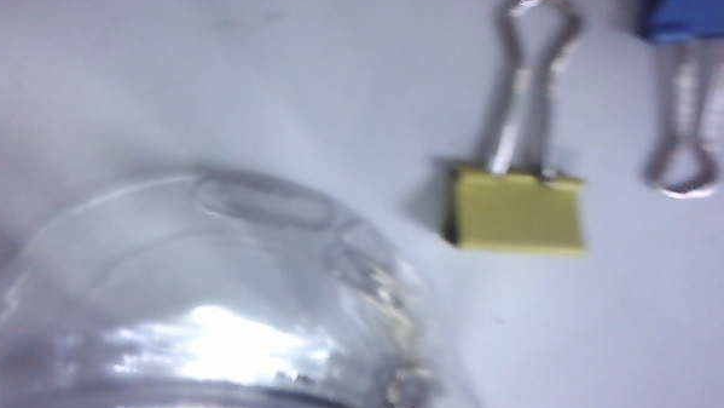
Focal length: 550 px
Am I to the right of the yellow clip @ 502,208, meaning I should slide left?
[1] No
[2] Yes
1
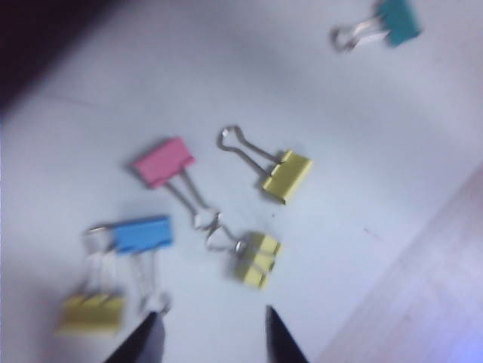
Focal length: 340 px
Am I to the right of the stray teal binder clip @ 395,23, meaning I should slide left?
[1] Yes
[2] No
2
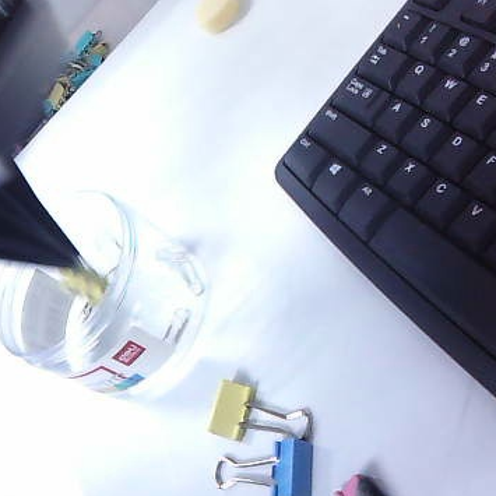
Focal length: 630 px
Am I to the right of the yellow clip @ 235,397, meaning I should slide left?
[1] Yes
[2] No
2
